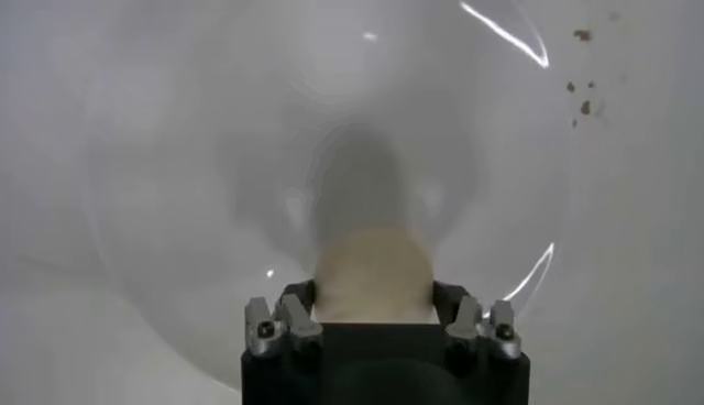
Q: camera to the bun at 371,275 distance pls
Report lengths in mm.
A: That's 221 mm.
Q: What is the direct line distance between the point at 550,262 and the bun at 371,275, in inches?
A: The distance is about 5.8 in.
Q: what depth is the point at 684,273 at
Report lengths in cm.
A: 28.8 cm, roughly.
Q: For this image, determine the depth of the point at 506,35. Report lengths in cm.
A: It's roughly 25.2 cm from the lens.
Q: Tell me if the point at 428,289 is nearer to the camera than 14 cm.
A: No.
